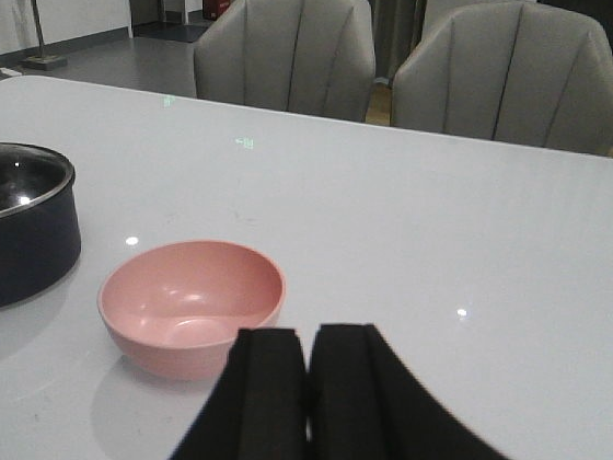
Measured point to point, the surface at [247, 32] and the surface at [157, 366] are 115.0 cm apart.
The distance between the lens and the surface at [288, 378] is 9.1 cm.
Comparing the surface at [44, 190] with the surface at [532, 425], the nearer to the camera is the surface at [532, 425].
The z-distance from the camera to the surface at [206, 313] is 44.4 cm.
